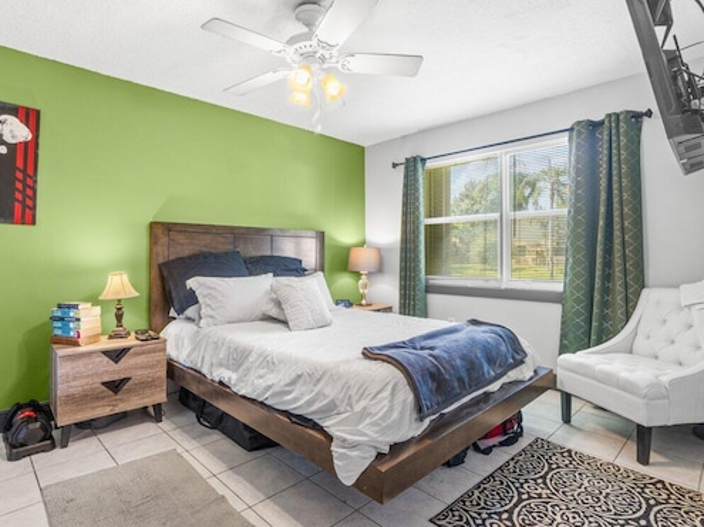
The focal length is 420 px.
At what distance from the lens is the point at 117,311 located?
2873 millimetres

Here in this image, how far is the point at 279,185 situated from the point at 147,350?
2130mm

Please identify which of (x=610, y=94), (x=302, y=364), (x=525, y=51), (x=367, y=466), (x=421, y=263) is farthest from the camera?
(x=421, y=263)

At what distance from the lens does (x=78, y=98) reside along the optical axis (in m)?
2.91

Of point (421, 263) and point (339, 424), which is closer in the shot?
point (339, 424)

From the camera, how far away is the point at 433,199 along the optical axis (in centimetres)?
471

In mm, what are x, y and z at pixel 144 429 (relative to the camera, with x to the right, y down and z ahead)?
(-1402, 1119, 2768)

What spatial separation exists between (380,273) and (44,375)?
3.41 metres

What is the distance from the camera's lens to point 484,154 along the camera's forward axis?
13.8 ft

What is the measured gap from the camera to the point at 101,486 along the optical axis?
2.08 meters

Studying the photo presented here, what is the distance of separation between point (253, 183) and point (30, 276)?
198 cm

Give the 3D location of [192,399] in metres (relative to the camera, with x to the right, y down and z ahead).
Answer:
(-1.20, 1.02, 3.09)

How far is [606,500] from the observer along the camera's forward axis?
2.11 metres

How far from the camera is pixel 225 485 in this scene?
2.14 m

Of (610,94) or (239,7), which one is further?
(610,94)

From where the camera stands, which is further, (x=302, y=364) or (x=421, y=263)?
(x=421, y=263)

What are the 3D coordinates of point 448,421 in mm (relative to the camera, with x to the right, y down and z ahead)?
(461, 761, 2069)

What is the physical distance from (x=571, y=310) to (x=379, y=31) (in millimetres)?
2597

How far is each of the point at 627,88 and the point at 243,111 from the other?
3.20 m

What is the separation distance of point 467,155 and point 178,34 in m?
2.89

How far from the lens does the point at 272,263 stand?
391 centimetres

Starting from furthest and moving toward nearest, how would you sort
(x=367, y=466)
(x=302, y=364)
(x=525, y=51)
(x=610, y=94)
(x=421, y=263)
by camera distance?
(x=421, y=263), (x=610, y=94), (x=525, y=51), (x=302, y=364), (x=367, y=466)

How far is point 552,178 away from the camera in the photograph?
3.82 metres
